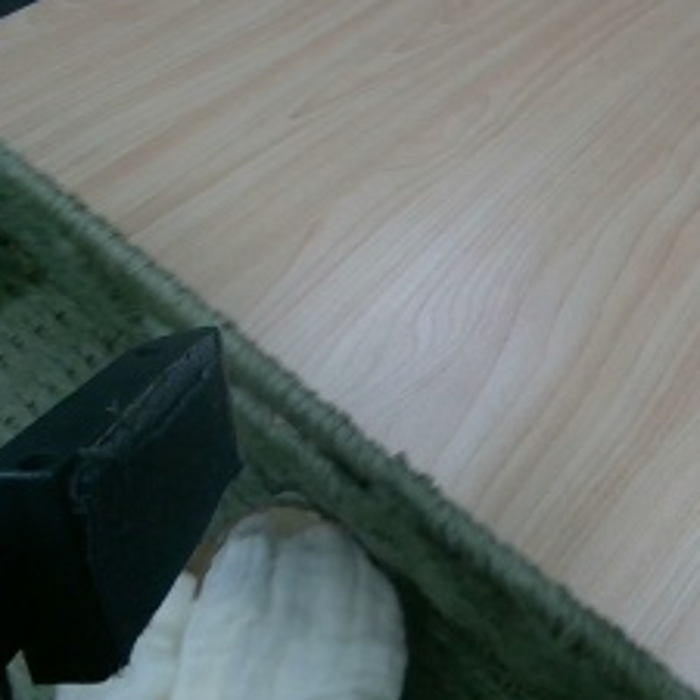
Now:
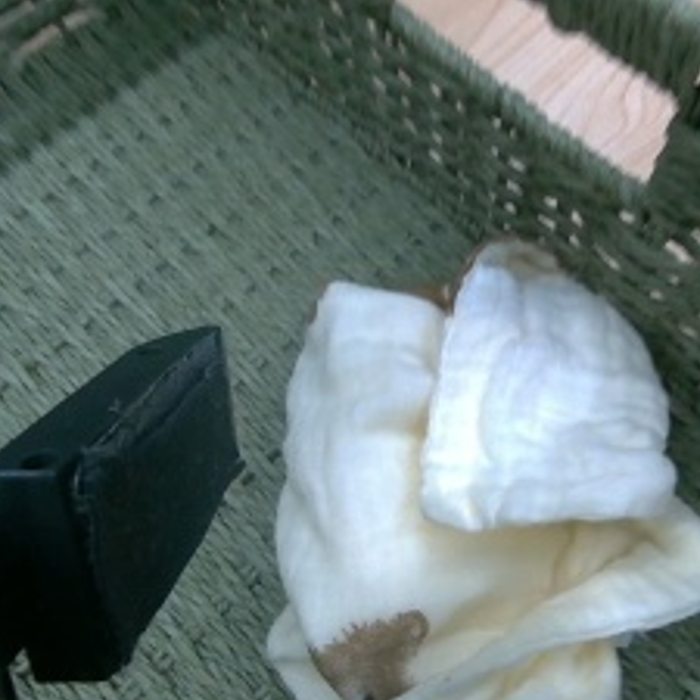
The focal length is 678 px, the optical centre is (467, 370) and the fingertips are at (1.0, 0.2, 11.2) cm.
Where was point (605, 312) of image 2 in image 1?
[356, 568]
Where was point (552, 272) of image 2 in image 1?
[315, 524]
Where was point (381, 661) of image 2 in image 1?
out of view
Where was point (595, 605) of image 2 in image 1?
out of view
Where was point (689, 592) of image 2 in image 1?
out of view
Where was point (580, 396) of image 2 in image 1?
[315, 669]
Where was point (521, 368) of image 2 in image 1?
[258, 649]
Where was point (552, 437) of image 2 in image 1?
out of view
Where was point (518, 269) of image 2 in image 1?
[277, 528]
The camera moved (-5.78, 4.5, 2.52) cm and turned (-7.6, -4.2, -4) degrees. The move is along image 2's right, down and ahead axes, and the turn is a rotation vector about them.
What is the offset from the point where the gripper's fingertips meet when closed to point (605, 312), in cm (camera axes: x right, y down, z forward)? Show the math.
In image 1: (356, 568)
Lens distortion: small
Without the rotation = (356, 568) rotated by (7.6, 4.2, 4) degrees = (399, 466)
Parallax in x = 399 - 605 = -206 px
Pixels from centre = 399 - 467 = -68 px
Depth = (focal length * move right - pixels from centre * move ahead) / parallax = (678 * (-5.78) - (-68) * 2.52) / (-206) = (-3918.84 - (-171.36)) / (-206) = -3747.48 / (-206) = 18.2 cm
Right of the camera = (x - centre x) * depth / focal length = (605 - 467) * 18.2 / 678 = 3.7 cm
Down from the camera = (y - centre y) * depth / focal length = (312 - 370) * 18.2 / 678 = -1.6 cm
From the fingertips = (right, down, depth) - fingertips = (3.7, -1.6, 18.2) - (1.0, 0.2, 11.2) = (2.7, -1.8, 7.0) cm
Between the fingers? no
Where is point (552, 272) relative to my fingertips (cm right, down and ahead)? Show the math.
In image 1: (315, 524)
Lens distortion: small
Without the rotation = (315, 524) rotated by (7.6, 4.2, 4) degrees = (362, 421)
Parallax in x = 362 - 552 = -190 px
Pixels from centre = 362 - 467 = -105 px
Depth = (focal length * move right - pixels from centre * move ahead) / parallax = (678 * (-5.78) - (-105) * 2.52) / (-190) = (-3918.84 - (-264.6)) / (-190) = -3654.24 / (-190) = 19.2 cm
Right of the camera = (x - centre x) * depth / focal length = (552 - 467) * 19.2 / 678 = 2.4 cm
Down from the camera = (y - centre y) * depth / focal length = (272 - 370) * 19.2 / 678 = -2.8 cm
From the fingertips = (right, down, depth) - fingertips = (2.4, -2.8, 19.2) - (1.0, 0.2, 11.2) = (1.4, -3.0, 8.0) cm
Between the fingers? no
